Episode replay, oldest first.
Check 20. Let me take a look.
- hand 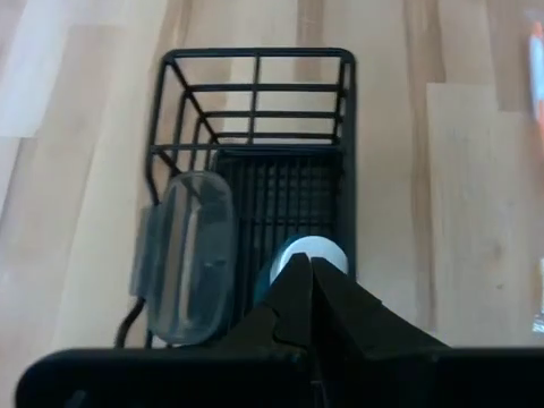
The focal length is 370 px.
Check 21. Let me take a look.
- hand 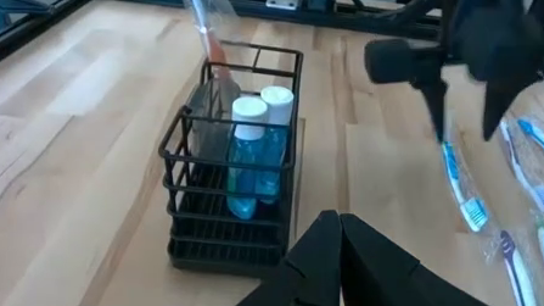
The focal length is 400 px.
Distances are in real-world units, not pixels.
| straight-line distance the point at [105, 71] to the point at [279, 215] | 33.1 centimetres |
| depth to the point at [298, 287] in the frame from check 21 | 6.4 centimetres |
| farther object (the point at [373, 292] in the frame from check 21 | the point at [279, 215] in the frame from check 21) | the point at [279, 215] in the frame from check 21 |
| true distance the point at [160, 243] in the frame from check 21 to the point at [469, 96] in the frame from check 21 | 43.9 centimetres |
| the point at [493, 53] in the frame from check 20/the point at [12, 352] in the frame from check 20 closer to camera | the point at [12, 352] in the frame from check 20 |
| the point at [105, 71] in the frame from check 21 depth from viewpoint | 48.8 centimetres |
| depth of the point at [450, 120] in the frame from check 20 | 29.3 centimetres |
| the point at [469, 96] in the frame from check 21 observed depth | 51.8 centimetres |
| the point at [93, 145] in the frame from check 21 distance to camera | 38.0 centimetres |
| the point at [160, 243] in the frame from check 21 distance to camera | 29.4 centimetres |
